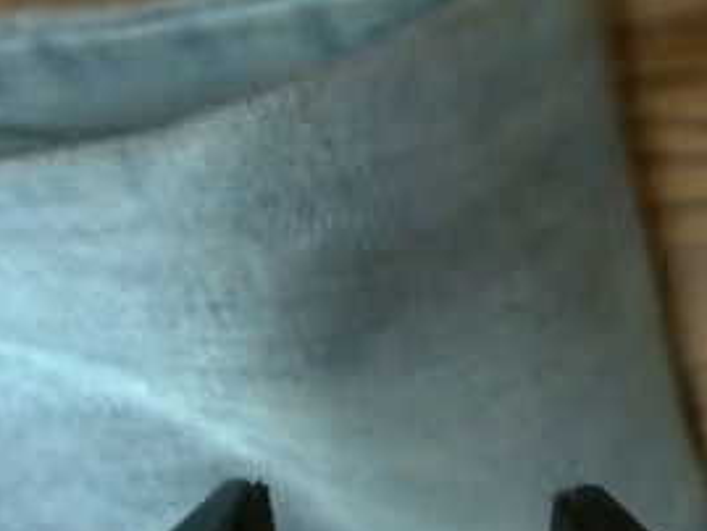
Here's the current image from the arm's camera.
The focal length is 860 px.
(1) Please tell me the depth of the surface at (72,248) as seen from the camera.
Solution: The camera is 0.165 meters from the surface at (72,248).
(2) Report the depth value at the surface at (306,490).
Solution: Somewhere near 0.179 meters.
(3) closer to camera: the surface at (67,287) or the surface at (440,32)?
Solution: The surface at (440,32).
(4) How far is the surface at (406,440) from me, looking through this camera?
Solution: Estimated at 0.163 meters.
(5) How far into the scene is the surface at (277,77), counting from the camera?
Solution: Roughly 0.151 meters from the viewpoint.
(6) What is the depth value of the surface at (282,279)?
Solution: The surface at (282,279) sits about 0.154 meters away.
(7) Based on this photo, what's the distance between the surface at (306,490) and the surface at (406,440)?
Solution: Roughly 0.029 meters in a straight line.
